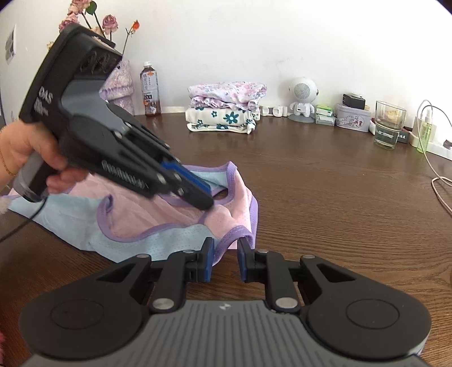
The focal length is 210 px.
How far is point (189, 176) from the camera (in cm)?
20.5
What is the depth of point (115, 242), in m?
0.192
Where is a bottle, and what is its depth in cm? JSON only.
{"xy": [148, 77], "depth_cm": 63.7}
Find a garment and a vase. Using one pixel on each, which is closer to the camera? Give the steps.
Garment: at (201, 119), depth ~ 49.4 cm
Vase: at (116, 91), depth ~ 65.4 cm
Depths: 49.4 < 65.4
Closer: garment
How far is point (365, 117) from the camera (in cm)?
48.3
